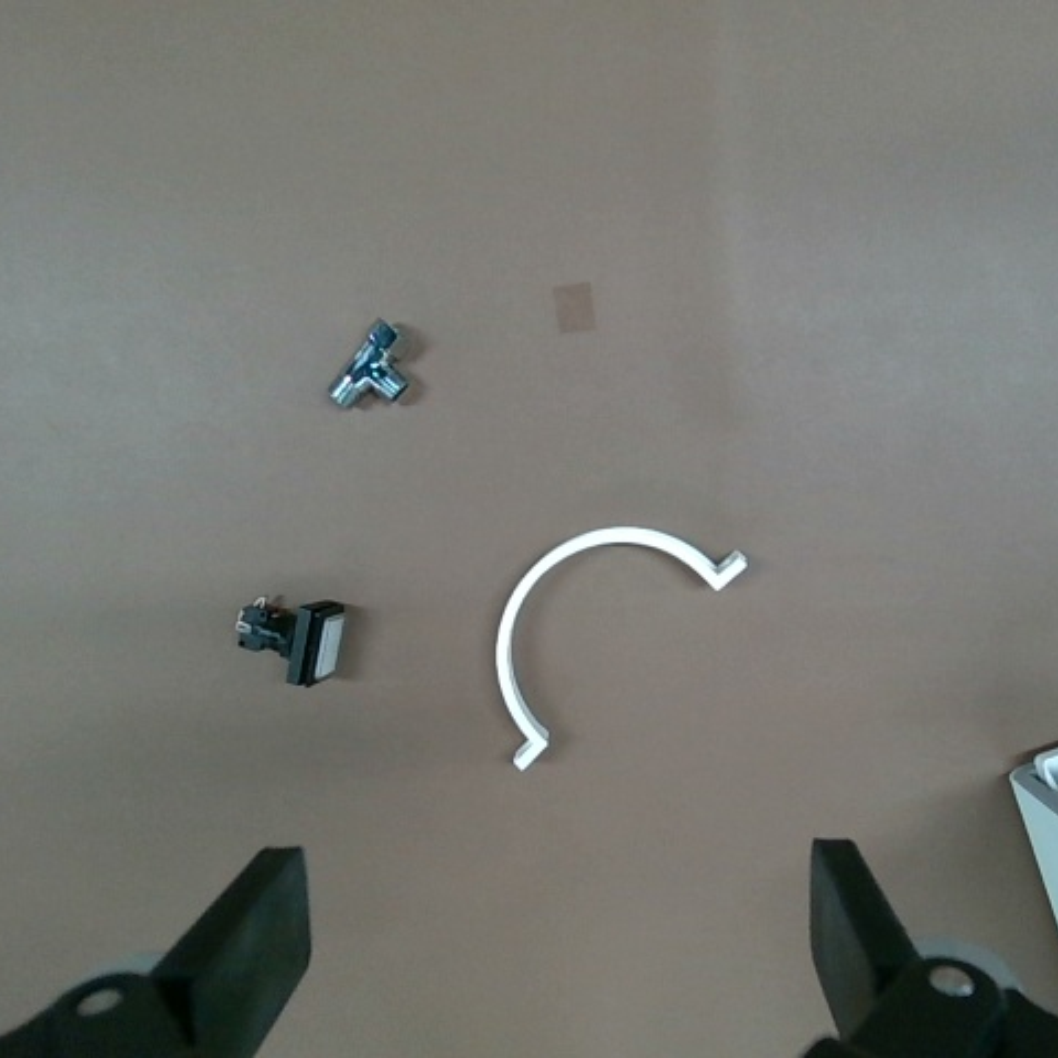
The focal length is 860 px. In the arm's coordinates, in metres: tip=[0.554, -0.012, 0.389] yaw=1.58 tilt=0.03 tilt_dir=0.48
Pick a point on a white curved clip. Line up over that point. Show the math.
White curved clip: at (622, 534)
Going straight down, the gripper lands at: (593, 562)
Error right in the image: about 0.019 m
Error up in the image: about 0.019 m
Image right, in the arm's axes = (cos(yaw), sin(yaw)) = (cos(1.58), sin(1.58)) = (-0.009, 1.000)
Image up, in the arm's axes = (-sin(yaw), cos(yaw)) = (-1.000, -0.009)
Move = error right * image right + error up * image up = 0.019 * (-0.009, 1.000) + 0.019 * (-1.000, -0.009) = (-0.019, 0.019) m
Goal = tip + move = (0.554, -0.012) + (-0.019, 0.019) = (0.535, 0.007) m
Length of the move = sqrt((-0.019)^2 + 0.019^2) = 0.027 m
Lined up before the move (within 0.02 m)? 0.027 >= 0.02, so no
